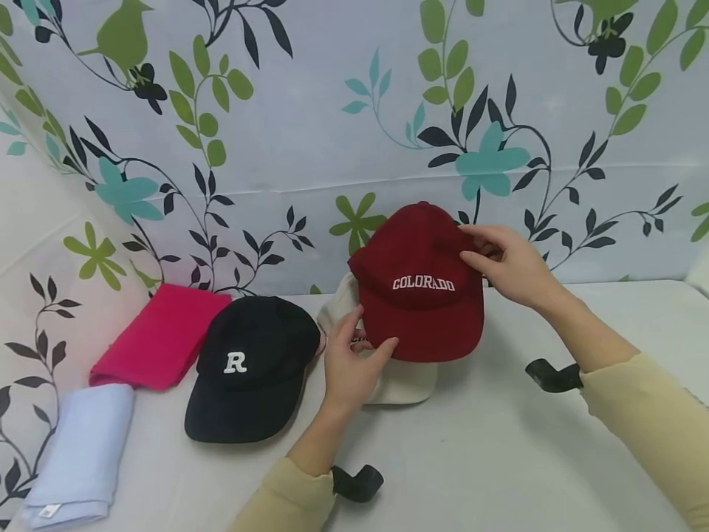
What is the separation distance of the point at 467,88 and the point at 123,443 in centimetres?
70.1

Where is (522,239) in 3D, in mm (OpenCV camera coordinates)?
(188, -33, 411)

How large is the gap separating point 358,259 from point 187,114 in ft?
1.068

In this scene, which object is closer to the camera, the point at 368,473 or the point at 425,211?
the point at 368,473

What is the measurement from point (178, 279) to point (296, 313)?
0.285m

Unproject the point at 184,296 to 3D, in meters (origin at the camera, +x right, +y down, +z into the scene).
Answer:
(-0.337, 0.067, 0.692)

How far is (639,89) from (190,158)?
24.17 inches

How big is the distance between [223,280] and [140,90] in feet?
1.234

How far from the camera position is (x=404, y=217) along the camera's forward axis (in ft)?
1.548

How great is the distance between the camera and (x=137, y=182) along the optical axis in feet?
1.803

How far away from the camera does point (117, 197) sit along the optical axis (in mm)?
560

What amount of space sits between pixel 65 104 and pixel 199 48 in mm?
214

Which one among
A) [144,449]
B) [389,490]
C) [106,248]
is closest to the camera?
[389,490]

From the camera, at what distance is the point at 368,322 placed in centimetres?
48.1

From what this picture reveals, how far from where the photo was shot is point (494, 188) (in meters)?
0.572

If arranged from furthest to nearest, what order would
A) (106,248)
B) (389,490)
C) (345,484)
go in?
(106,248) > (389,490) > (345,484)

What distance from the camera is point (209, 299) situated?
693 mm

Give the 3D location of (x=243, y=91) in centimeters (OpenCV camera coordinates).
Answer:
(-14.6, -25.5, 46.1)

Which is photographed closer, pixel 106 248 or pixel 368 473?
pixel 368 473

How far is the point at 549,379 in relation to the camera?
39.7cm

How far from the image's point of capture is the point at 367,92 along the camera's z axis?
0.478 meters

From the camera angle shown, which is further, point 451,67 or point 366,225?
point 366,225

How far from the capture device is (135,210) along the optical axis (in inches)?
22.74
